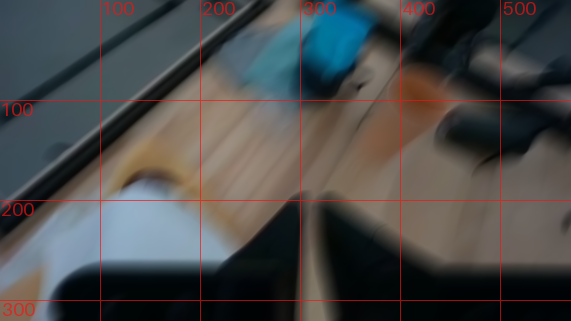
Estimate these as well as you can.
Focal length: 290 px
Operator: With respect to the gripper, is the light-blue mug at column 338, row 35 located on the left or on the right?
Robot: right
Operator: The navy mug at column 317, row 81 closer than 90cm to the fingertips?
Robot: yep
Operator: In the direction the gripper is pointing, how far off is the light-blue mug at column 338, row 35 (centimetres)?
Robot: 36.2
